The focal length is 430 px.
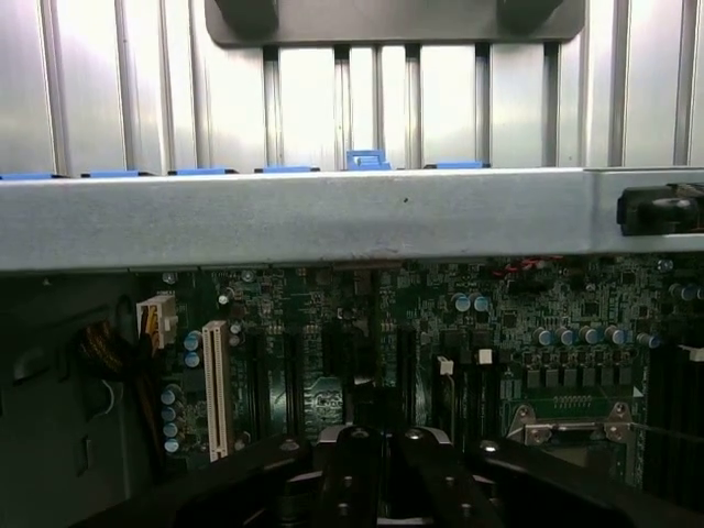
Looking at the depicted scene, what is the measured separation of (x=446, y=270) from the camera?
0.234m

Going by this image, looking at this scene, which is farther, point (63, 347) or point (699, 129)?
point (699, 129)

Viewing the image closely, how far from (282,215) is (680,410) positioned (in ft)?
0.901

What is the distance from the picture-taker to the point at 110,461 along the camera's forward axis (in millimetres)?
199

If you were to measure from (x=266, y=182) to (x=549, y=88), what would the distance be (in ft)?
0.752

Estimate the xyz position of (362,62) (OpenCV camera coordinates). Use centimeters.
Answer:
(0.7, -11.7, 24.3)

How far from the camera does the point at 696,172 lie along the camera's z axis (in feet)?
0.275

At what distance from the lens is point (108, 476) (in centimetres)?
19.7

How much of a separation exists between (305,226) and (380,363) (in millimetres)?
168

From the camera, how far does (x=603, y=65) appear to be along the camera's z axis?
9.69 inches

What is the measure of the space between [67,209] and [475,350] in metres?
0.197

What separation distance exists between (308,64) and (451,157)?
0.096 metres

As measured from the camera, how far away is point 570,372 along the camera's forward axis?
23.5cm

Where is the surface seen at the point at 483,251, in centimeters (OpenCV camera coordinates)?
(2.5, -0.3, 8.3)

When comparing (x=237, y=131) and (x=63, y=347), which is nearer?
(x=63, y=347)

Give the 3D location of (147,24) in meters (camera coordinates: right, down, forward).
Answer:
(-0.112, -0.135, 0.236)

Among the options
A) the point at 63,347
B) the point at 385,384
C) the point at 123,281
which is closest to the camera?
the point at 63,347

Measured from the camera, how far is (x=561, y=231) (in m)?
0.083

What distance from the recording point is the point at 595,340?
0.767ft

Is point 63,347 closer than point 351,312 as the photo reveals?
Yes

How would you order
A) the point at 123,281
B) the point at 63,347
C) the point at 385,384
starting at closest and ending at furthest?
the point at 63,347
the point at 123,281
the point at 385,384

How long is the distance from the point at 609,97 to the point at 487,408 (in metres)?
0.192

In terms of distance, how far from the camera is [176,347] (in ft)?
0.766
